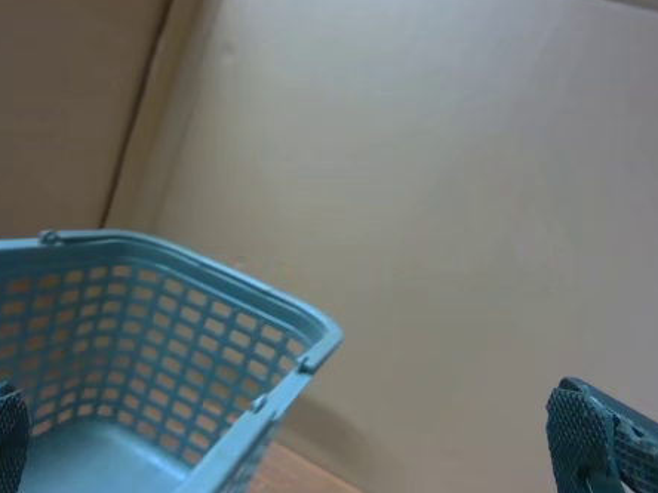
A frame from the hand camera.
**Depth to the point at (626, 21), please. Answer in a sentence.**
In camera coordinates, the point at (626, 21) has a depth of 61.5 centimeters.

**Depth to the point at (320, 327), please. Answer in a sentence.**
In camera coordinates, the point at (320, 327) has a depth of 52.6 centimeters.

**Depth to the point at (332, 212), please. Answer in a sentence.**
In camera coordinates, the point at (332, 212) has a depth of 73.0 centimeters.

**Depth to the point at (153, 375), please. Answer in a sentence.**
In camera coordinates, the point at (153, 375) has a depth of 60.3 centimeters.

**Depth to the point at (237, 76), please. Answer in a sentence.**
In camera coordinates, the point at (237, 76) has a depth of 76.3 centimeters.

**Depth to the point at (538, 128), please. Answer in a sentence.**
In camera coordinates, the point at (538, 128) has a depth of 64.8 centimeters.

